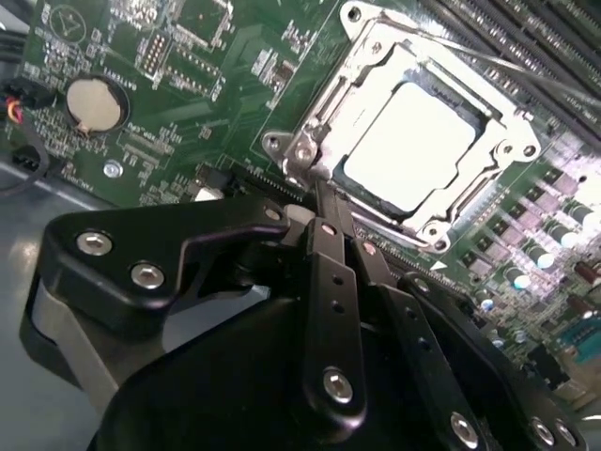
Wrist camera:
Q: How much more distant from the viewpoint is the cpu near (408, 145) than the spot at pixel (262, 226)?
A: 46 mm.
Q: What's the distance to the green motherboard near (189, 113) from the camera position?
A: 151 mm.
Q: Which is nearer in depth, the spot at pixel (166, 231) or the spot at pixel (308, 152)?
A: The spot at pixel (166, 231).
